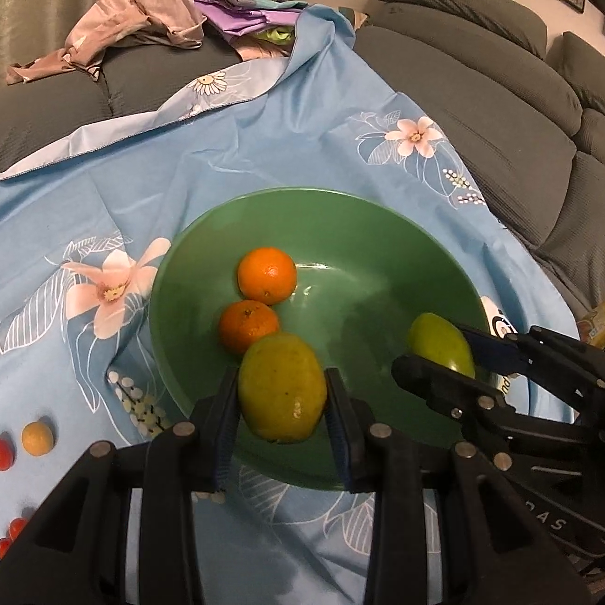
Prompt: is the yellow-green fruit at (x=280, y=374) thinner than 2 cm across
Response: nope

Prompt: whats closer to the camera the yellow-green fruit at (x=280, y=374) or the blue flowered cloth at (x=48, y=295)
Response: the yellow-green fruit

